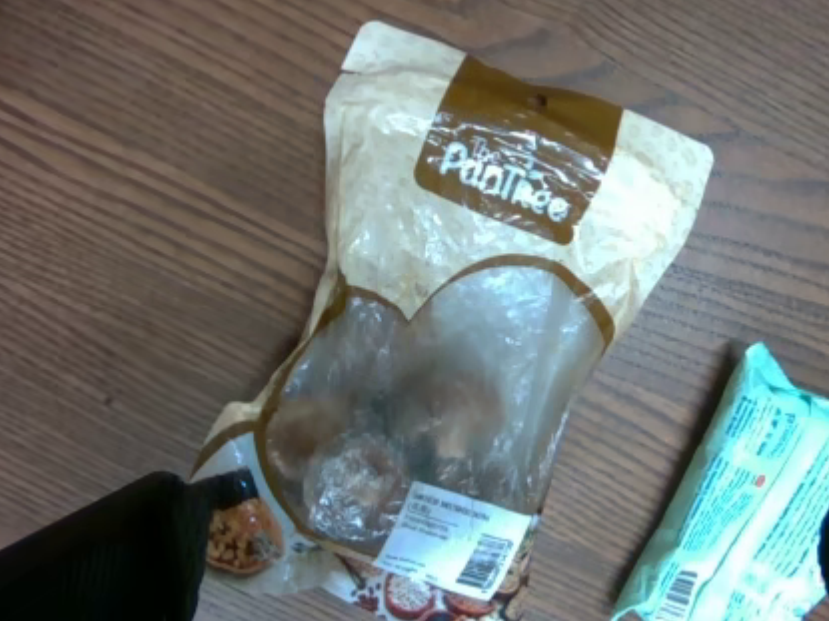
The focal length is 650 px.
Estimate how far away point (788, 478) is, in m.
0.257
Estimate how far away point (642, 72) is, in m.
0.277
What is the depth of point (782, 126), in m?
0.282
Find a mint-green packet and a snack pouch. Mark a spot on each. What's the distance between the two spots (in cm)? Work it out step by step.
Mint-green packet: at (726, 584), depth: about 26.3 cm
Snack pouch: at (516, 192), depth: about 25.2 cm
Gap in the image plane: about 17.9 cm
Depth gap = 26.3 - 25.2 = 1.1 cm
Total distance = sqrt(gap in the image plane^2 + depth gap^2) = sqrt(17.9^2 + 1.1^2) = 17.9 cm
